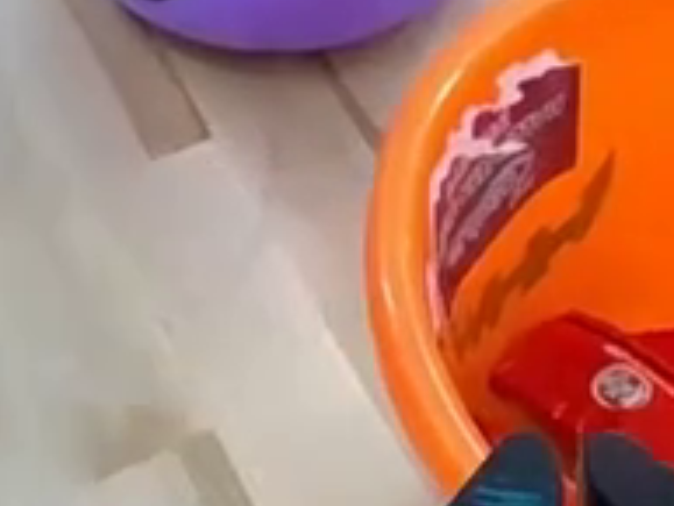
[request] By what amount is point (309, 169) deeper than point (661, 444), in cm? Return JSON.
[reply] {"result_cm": 10.8}
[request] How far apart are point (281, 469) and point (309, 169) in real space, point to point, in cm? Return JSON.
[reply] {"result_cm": 10.6}
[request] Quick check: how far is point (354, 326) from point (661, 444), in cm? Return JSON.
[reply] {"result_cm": 10.9}
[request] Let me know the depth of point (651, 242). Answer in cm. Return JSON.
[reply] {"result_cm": 30.1}
